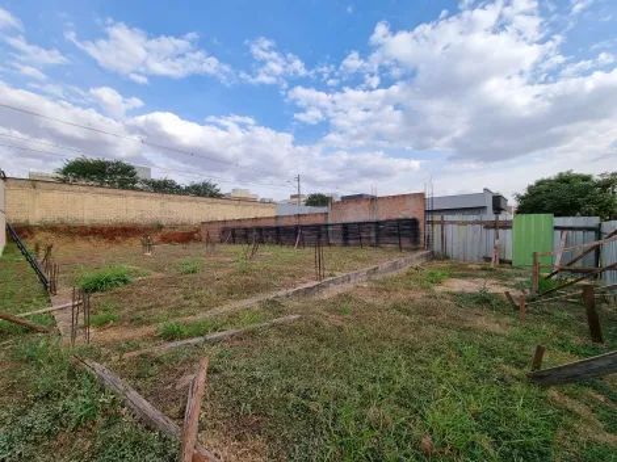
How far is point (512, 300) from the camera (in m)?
4.395
